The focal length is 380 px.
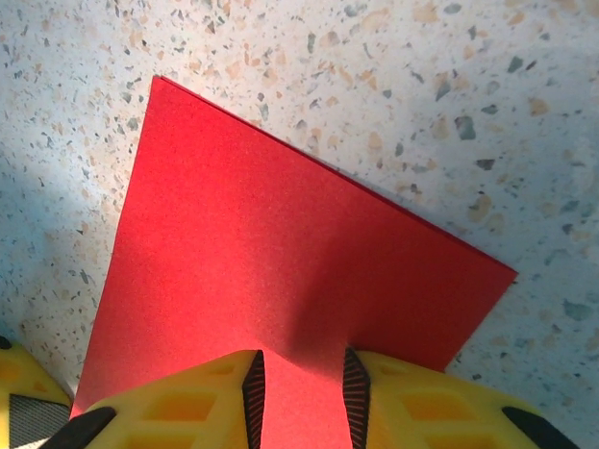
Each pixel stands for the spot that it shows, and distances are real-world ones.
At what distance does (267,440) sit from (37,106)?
124mm

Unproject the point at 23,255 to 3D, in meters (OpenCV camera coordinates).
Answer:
(-0.103, 0.011, 0.139)

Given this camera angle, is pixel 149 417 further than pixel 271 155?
No

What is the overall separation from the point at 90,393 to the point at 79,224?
0.223 ft

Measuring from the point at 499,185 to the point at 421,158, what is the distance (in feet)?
0.050

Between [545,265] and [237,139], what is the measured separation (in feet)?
0.231

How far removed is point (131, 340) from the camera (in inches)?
4.90

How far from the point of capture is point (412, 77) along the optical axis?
0.072m

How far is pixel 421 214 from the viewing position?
0.254 ft

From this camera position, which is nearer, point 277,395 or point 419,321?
point 419,321

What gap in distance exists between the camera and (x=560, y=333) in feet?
0.235

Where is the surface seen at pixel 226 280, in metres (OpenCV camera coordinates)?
(-0.020, 0.015, 0.102)

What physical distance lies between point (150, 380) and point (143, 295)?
3.1cm

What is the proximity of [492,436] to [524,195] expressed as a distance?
1.63 inches

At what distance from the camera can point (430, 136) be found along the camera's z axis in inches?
2.88

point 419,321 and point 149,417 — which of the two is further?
point 419,321

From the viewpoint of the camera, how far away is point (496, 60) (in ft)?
0.216

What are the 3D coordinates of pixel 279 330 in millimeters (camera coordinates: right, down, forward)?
(-5, 28, 98)

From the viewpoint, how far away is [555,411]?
2.97 inches

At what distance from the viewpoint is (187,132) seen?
3.78 inches

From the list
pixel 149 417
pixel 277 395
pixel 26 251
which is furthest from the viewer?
pixel 26 251

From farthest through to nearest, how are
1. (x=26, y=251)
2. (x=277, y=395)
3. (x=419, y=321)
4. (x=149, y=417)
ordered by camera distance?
1. (x=26, y=251)
2. (x=277, y=395)
3. (x=419, y=321)
4. (x=149, y=417)

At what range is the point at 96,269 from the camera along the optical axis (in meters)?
0.124
